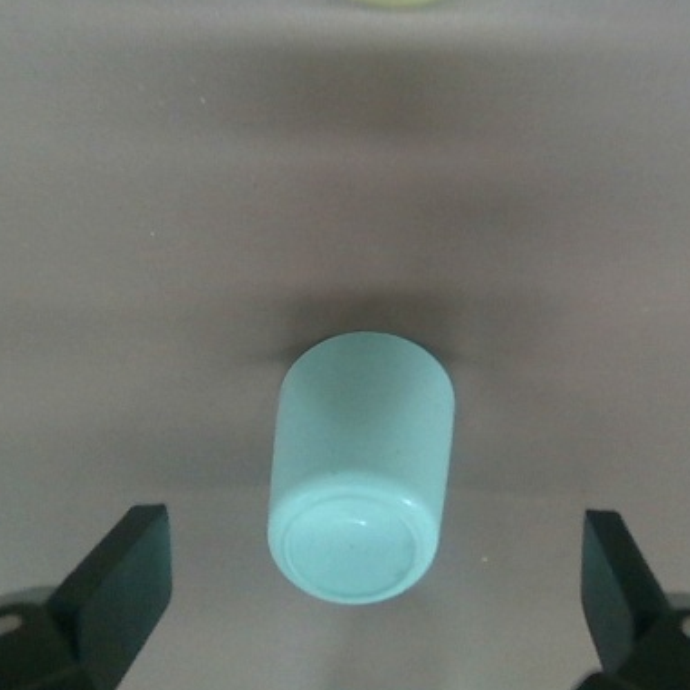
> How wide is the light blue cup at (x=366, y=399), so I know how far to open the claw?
0.061 meters.
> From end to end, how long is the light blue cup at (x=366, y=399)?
0.101 meters.
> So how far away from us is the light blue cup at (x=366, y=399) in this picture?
0.257 meters.
